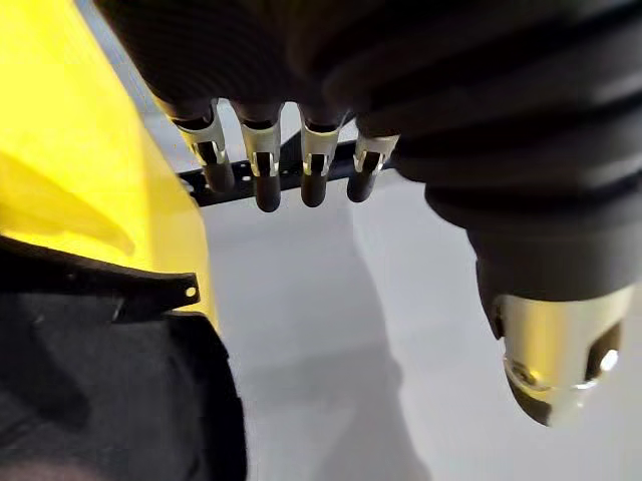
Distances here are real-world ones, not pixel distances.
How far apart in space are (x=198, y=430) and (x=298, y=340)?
1.464ft

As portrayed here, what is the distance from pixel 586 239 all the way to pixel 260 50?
0.085 m

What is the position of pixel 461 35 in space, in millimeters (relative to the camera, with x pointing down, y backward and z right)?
(-35, -50, 22)

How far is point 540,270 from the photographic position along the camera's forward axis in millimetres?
90

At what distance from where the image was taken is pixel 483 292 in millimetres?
125

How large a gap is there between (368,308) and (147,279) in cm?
49.9

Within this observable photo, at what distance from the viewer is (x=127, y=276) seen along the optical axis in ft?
0.353

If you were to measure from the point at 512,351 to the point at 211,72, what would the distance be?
6.30 inches

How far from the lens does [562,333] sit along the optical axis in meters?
0.114

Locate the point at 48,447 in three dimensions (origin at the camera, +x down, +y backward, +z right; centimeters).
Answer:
(6.8, -10.3, -9.7)

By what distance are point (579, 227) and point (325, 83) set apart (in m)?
0.065

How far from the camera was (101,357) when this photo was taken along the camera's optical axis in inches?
3.81

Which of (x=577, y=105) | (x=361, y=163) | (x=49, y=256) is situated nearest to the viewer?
(x=577, y=105)

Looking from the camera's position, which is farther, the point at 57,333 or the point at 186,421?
the point at 186,421

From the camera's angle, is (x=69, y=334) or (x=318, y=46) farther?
(x=69, y=334)

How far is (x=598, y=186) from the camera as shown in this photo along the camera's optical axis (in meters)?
0.060

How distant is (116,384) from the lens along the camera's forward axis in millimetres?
101

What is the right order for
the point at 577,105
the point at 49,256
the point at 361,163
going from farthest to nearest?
the point at 361,163
the point at 49,256
the point at 577,105

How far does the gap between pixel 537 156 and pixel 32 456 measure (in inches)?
6.55

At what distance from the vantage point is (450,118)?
0.202 feet

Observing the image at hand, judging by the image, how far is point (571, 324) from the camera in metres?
0.109

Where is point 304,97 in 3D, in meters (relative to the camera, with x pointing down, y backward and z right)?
(-0.047, -0.093, -0.008)

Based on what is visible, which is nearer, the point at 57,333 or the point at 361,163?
the point at 57,333
